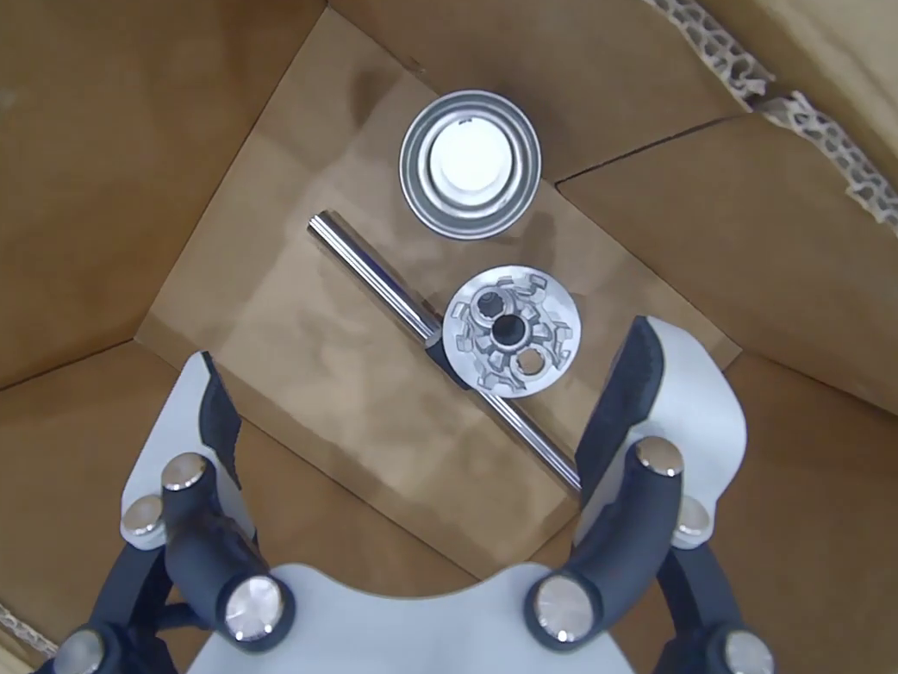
Prompt: I'm curious how wide the toothed metal disc at (x=509, y=323) is. In millimetres, please.
Response: Roughly 60mm.

Prompt: Let's figure out how wide the round metal can at (x=471, y=159) is. In millimetres, please.
Response: Roughly 43mm.

Prompt: Camera-to-round metal can at (x=471, y=159) range, in millimetres?
Response: Roughly 118mm.

